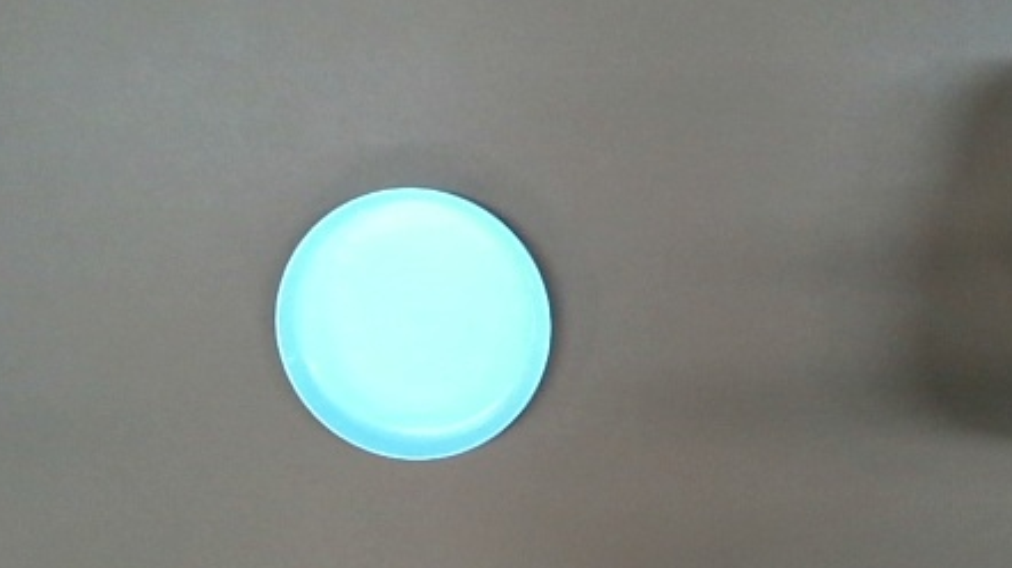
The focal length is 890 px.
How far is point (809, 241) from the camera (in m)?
0.60
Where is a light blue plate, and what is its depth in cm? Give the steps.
Location: (415, 303)
Opposite edges: (316, 226), (512, 422)
Size in pixels = sqrt((512 - 316)^2 + (422 - 226)^2) = 277 px
Actual size ≈ 18.7 cm
Depth = focal length * actual size / size in pixels = 890 * 18.7 / 277 = 60.1 cm
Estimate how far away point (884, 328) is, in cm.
61.1
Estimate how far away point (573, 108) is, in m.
0.59
